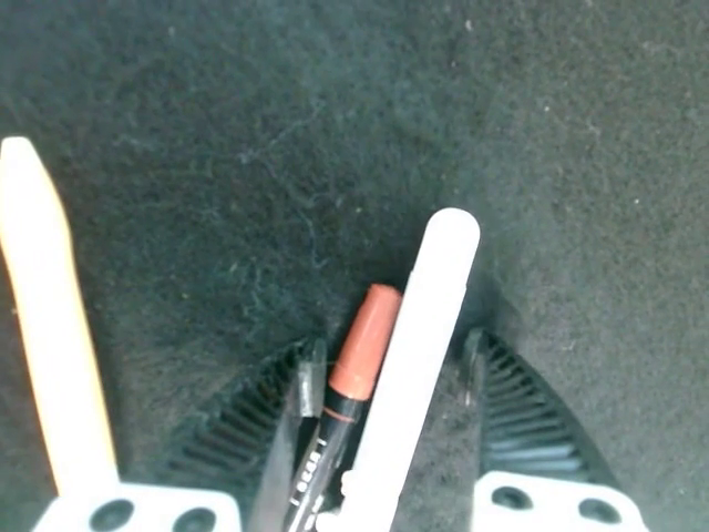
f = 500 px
How far away from the viewer does point (228, 157) sit?
(A) 7.8 in
(B) 4.8 in
(C) 20.3 in
(D) 12.6 in

B

How far away from the viewer does the white stick at (428, 317) sit?
(A) 10.5 in
(B) 4.8 in

B

How far away from the viewer does the red-capped pen at (357, 353) sit?
(A) 2.8 in
(B) 8.7 in
(C) 5.0 in

C

How far away from the viewer does the pale orange stick at (45, 333) sit?
(A) 3.2 in
(B) 6.8 in
(C) 9.9 in
(D) 4.7 in

D

How far away from the viewer does point (155, 487) sit?
(A) 0.3 in
(B) 0.6 in
(C) 3.1 in
(D) 1.4 in

C

